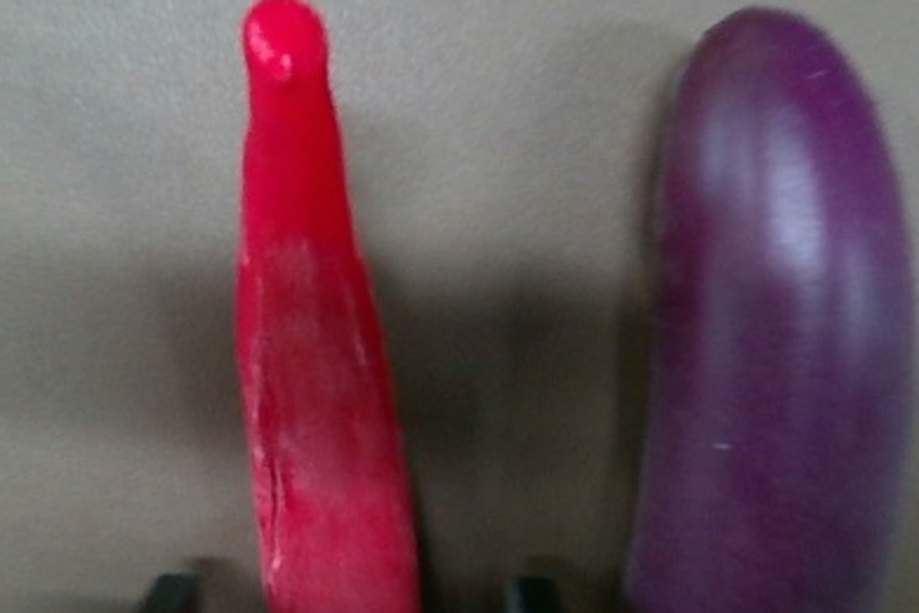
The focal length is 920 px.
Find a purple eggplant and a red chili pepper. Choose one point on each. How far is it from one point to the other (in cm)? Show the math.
Purple eggplant: at (771, 475), depth ≈ 13.4 cm
Red chili pepper: at (321, 420), depth ≈ 14.6 cm
Offset across the image ≈ 6.8 cm
Depth offset = 14.6 - 13.4 = 1.2 cm
Straight-line distance = √(offset across the image² + depth offset²) = √(6.8² + 1.2²) = 6.9 cm
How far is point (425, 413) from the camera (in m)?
0.17
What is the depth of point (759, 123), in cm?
13.3
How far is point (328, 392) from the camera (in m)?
0.14
